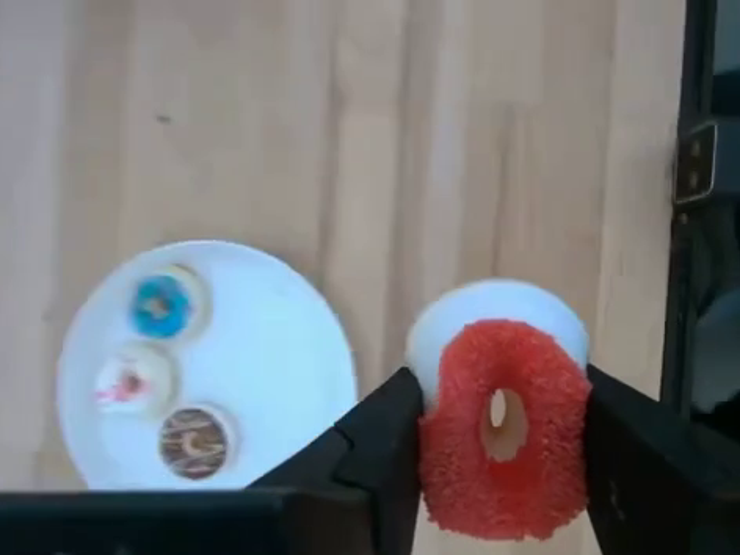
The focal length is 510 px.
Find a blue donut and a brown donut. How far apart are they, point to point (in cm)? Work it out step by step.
Blue donut: at (163, 306), depth: about 33.6 cm
Brown donut: at (195, 442), depth: about 33.5 cm
Difference across the image: about 9.3 cm
Depth difference = 33.6 - 33.5 = 0.1 cm
Distance = sqrt(difference across the image^2 + depth difference^2) = sqrt(9.3^2 + 0.1^2) = 9.3 cm
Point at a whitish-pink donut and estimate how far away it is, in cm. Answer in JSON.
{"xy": [134, 380], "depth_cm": 33.6}
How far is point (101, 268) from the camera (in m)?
0.345
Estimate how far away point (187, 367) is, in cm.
34.1
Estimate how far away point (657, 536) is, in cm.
6.8
